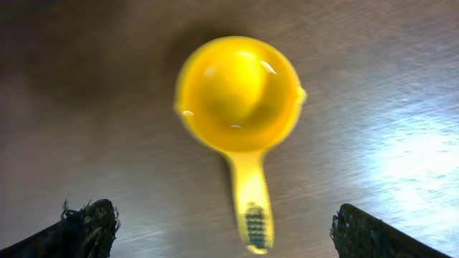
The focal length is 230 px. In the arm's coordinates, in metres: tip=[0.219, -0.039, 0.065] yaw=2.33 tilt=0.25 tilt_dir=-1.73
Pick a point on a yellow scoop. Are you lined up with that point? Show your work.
Yellow scoop: at (241, 94)
Spot straight below the gripper: (243, 155)
Error right in the image ≈ -0.002 m
Error up in the image ≈ 0.042 m
Image right, in the arm's axes = (cos(yaw), sin(yaw)) = (cos(2.33), sin(2.33)) = (-0.688, 0.725)
Image up, in the arm's axes = (-sin(yaw), cos(yaw)) = (-0.725, -0.688)
Move = error right × image right + error up × image up = -0.002 × (-0.688, 0.725) + 0.042 × (-0.725, -0.688) = (-0.029, -0.030) m
Target = tip + move = (0.219, -0.039) + (-0.029, -0.030) = (0.190, -0.069) m
Distance to move = √((-0.029)² + (-0.030)²) = 0.042 m
Lined up (within 0.02 m)? 0.042 ≥ 0.02, so no
